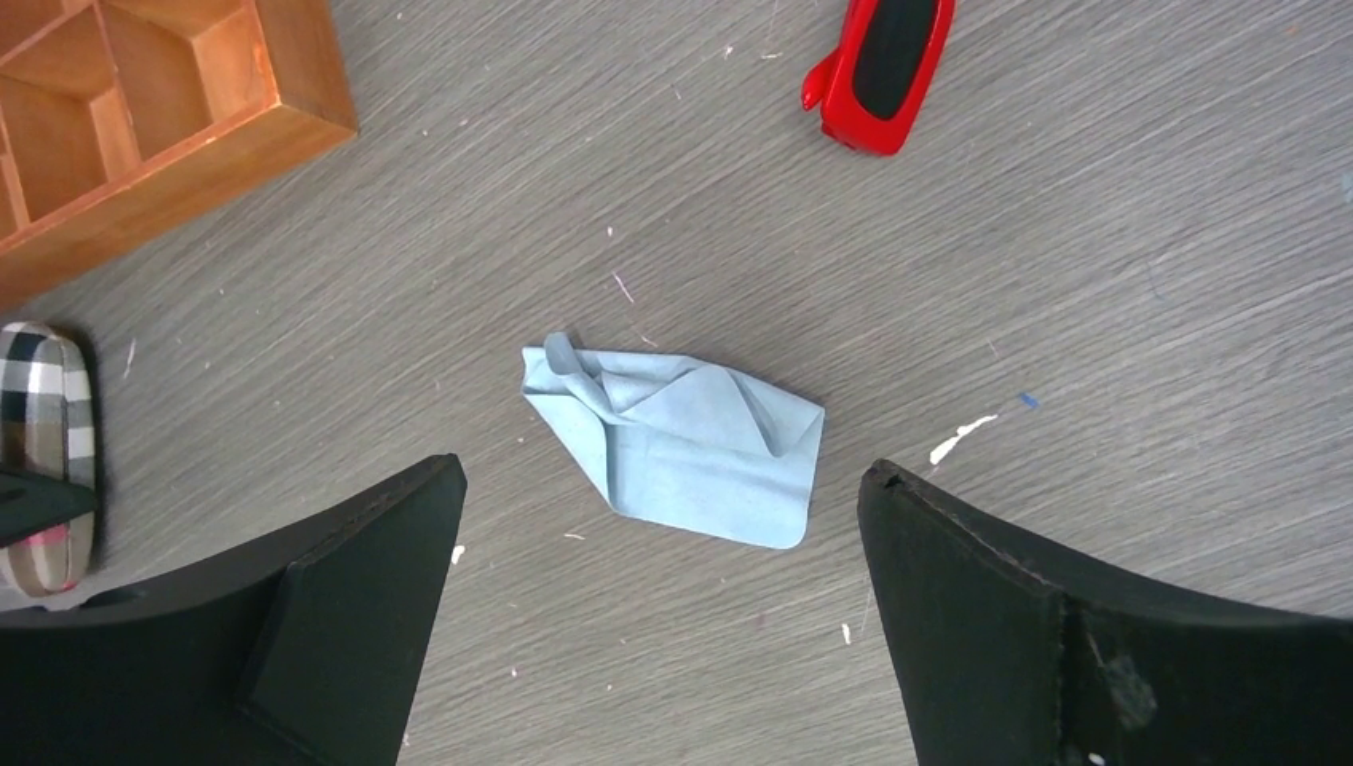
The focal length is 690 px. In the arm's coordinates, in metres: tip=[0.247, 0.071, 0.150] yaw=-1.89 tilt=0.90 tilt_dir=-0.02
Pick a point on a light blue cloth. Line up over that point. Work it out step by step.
Light blue cloth: at (693, 442)
Spot straight below the gripper: (775, 427)
Error right in the picture ~ -0.034 m
Error up in the picture ~ -0.007 m
Picture right, in the arm's axes = (cos(yaw), sin(yaw)) = (cos(-1.89), sin(-1.89)) = (-0.314, -0.949)
Picture up, in the arm's axes = (-sin(yaw), cos(yaw)) = (0.949, -0.314)
Move = error right * picture right + error up * picture up = -0.034 * (-0.314, -0.949) + (-0.007) * (0.949, -0.314) = (0.004, 0.034) m
Target = tip + move = (0.247, 0.071) + (0.004, 0.034) = (0.251, 0.105) m
Distance to move = sqrt(0.004**2 + 0.034**2) = 0.034 m
Lined up before moving (within 0.02 m)? 0.034 >= 0.02, so no
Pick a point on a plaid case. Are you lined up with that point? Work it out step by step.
Plaid case: at (43, 379)
Spot straight below the gripper: (775, 427)
Error right in the picture ~ -0.406 m
Error up in the picture ~ 0.017 m
Picture right, in the arm's axes = (cos(yaw), sin(yaw)) = (cos(-1.89), sin(-1.89)) = (-0.314, -0.949)
Picture up, in the arm's axes = (-sin(yaw), cos(yaw)) = (0.949, -0.314)
Move = error right * picture right + error up * picture up = -0.406 * (-0.314, -0.949) + 0.017 * (0.949, -0.314) = (0.144, 0.380) m
Target = tip + move = (0.247, 0.071) + (0.144, 0.380) = (0.391, 0.451) m
Distance to move = sqrt(0.144**2 + 0.380**2) = 0.406 m
Lined up (within 0.02 m)? 0.406 >= 0.02, so no
